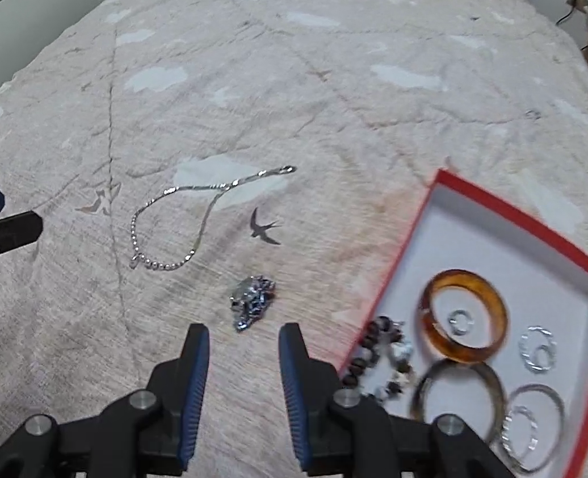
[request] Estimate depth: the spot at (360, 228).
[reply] The distance from the camera to the spot at (360, 228) is 279mm.
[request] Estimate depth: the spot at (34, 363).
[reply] The distance from the camera to the spot at (34, 363) is 211mm.
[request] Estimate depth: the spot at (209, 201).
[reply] The distance from the camera to the spot at (209, 201) is 296mm.
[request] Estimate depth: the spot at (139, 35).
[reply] The distance from the camera to the spot at (139, 35) is 580mm.
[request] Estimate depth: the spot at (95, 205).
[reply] The distance from the camera to the spot at (95, 205) is 292mm.
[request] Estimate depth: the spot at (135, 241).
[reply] The distance from the camera to the spot at (135, 241) is 270mm.
